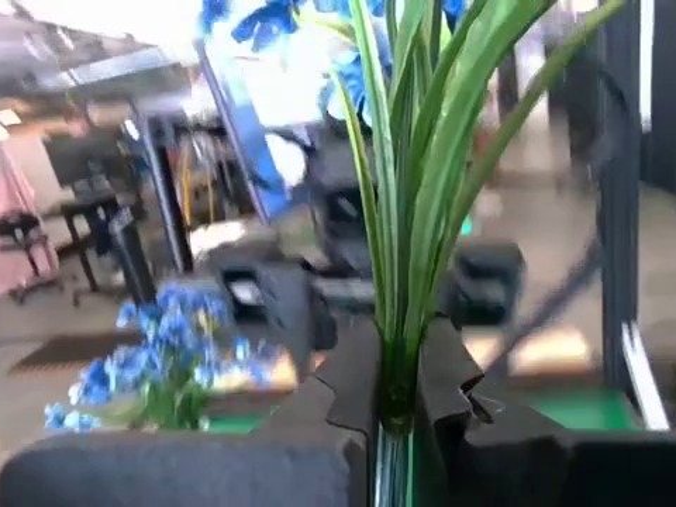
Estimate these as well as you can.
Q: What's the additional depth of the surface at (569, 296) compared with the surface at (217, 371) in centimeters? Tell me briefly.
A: The surface at (569, 296) is farther by 14.1 cm.
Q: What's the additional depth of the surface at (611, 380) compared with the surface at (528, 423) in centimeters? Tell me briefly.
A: The surface at (611, 380) is farther by 61.7 cm.
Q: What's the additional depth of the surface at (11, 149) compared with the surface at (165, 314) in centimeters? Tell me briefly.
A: The surface at (11, 149) is farther by 434.1 cm.
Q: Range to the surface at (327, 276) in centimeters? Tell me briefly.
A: 28.1 cm.
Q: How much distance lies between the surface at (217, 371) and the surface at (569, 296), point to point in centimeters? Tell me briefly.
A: It's about 49.2 cm.
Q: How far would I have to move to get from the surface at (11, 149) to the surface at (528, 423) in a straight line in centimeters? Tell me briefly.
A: Straight line: 607.0 cm.
